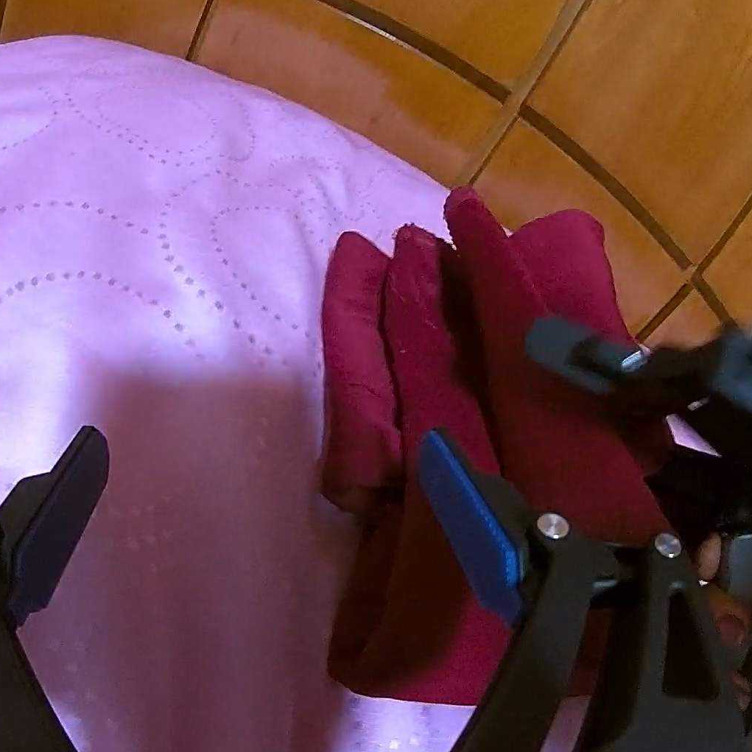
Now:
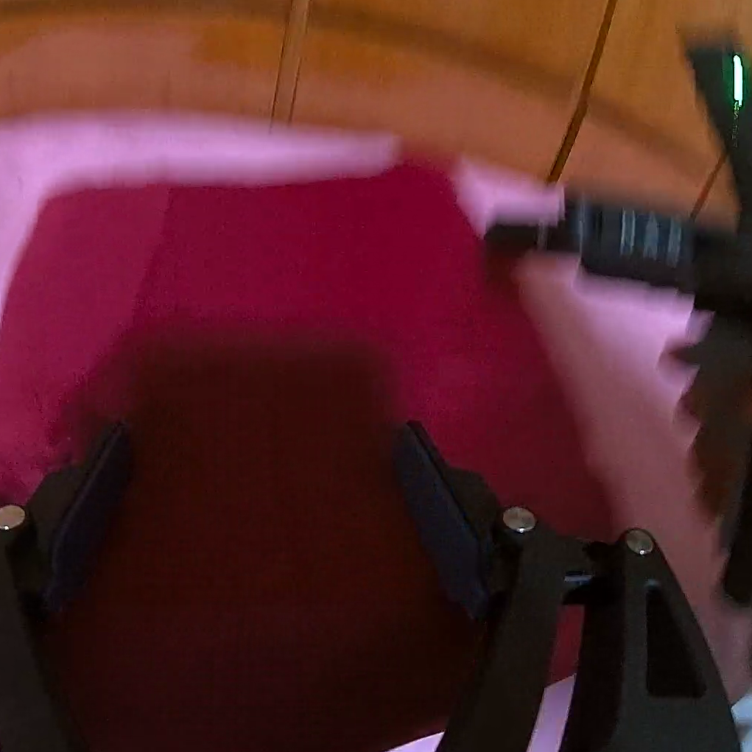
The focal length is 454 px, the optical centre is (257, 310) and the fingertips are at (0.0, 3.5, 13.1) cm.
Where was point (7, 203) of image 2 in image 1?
[242, 149]
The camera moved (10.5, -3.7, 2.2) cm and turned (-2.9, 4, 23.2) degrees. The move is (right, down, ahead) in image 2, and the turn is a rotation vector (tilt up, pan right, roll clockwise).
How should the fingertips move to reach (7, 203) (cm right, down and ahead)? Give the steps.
Same point in image 1: (242, 149)
Lens distortion: too large to triangulate
Depth ≈ 29.0 cm
Right of the camera ≈ -18.3 cm
Down from the camera ≈ -7.9 cm
Offset = (right, down, depth) − fingertips = (-18.3, -7.9, 29.0) − (0.0, 3.5, 13.1) = (-18.3, -11.4, 15.9) cm
Would closing now pinch that exact spot? no
